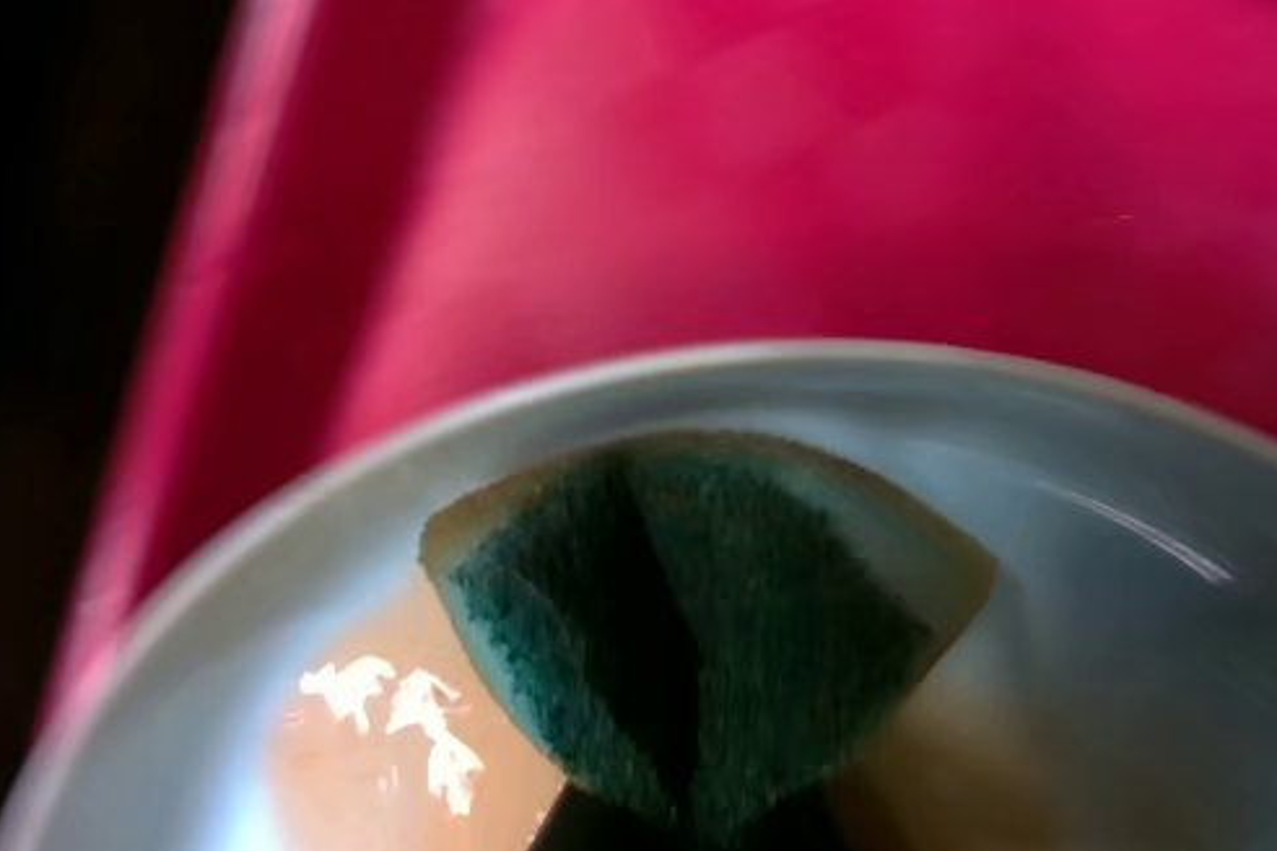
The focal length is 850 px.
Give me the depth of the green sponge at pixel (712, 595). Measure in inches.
The camera is 2.9 inches from the green sponge at pixel (712, 595).
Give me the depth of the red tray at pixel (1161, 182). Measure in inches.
The camera is 3.5 inches from the red tray at pixel (1161, 182).
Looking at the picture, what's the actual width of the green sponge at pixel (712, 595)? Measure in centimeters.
Something like 3.8 centimeters.
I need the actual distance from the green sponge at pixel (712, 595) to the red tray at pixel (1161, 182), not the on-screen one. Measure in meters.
My estimate is 0.065 meters.
